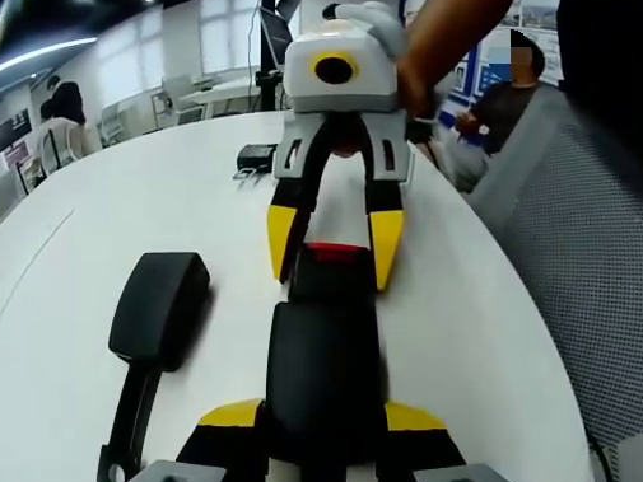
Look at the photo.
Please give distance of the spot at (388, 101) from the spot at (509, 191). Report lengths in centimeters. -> I'd say 17.7cm.
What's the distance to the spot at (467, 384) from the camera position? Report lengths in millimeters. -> The depth is 120mm.
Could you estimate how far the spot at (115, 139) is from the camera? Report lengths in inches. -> That's 111.2in.
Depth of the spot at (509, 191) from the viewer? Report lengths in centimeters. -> 23.6cm.
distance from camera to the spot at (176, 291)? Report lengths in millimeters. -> Maybe 137mm.
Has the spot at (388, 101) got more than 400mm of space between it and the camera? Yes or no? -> No
